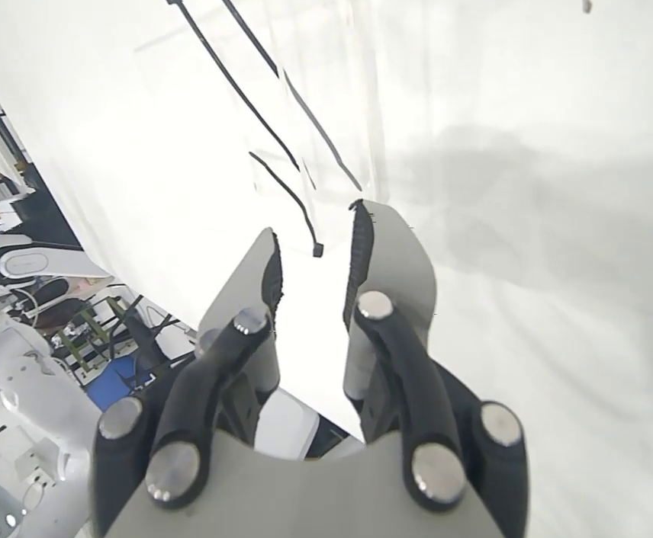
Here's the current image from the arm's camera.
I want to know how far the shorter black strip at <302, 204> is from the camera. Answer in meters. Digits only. 0.19
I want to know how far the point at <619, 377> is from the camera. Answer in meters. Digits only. 0.13
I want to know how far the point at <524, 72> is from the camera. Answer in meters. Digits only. 0.10
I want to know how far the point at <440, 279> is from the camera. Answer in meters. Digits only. 0.16
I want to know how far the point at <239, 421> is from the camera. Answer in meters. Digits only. 0.08
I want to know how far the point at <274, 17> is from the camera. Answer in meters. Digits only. 0.14
